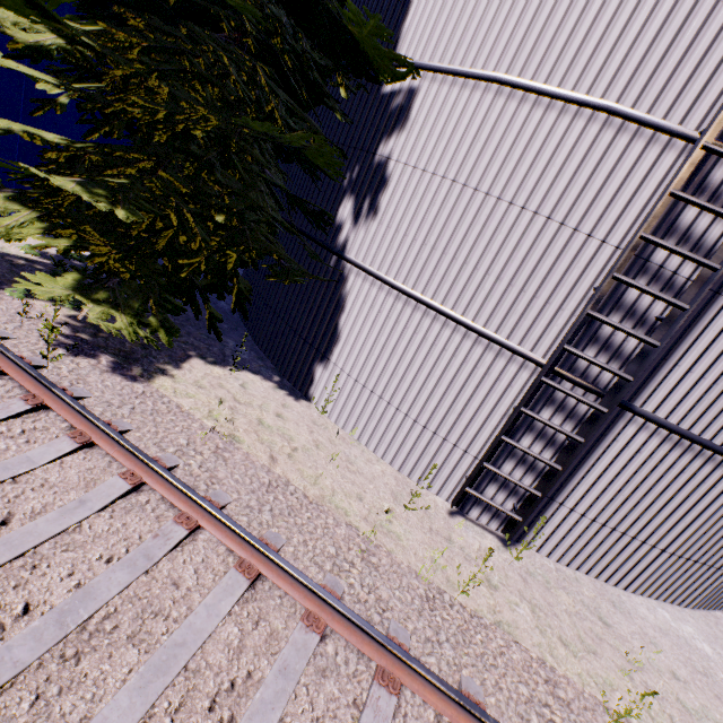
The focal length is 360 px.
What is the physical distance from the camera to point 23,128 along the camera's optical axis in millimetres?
6141

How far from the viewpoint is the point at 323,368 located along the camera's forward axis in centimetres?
696

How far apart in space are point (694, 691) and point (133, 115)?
1137 centimetres

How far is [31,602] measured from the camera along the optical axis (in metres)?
2.60

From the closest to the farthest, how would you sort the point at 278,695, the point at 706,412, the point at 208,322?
the point at 278,695
the point at 706,412
the point at 208,322

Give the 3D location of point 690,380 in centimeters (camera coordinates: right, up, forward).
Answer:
(442, -25, 486)

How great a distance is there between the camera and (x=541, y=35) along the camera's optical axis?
468cm

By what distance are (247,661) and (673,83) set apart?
24.0ft

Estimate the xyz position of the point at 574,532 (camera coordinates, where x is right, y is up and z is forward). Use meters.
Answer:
(3.40, -2.73, 5.77)

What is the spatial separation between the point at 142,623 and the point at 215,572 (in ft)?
2.14

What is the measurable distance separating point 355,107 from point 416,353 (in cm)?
461

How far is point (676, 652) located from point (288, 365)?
305 inches

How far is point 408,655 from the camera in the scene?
314cm

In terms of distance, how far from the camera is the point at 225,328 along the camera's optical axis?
855cm

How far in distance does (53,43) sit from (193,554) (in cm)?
702

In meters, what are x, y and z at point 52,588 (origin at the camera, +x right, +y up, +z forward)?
(-2.32, -1.70, 2.72)

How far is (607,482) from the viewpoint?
17.9 feet

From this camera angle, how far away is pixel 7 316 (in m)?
5.30

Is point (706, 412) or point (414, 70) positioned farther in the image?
point (414, 70)

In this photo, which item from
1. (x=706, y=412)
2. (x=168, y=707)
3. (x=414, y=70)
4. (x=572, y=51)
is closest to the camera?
(x=168, y=707)

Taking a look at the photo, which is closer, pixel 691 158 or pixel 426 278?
pixel 691 158

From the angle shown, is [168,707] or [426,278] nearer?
[168,707]

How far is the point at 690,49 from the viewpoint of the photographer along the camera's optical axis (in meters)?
4.11
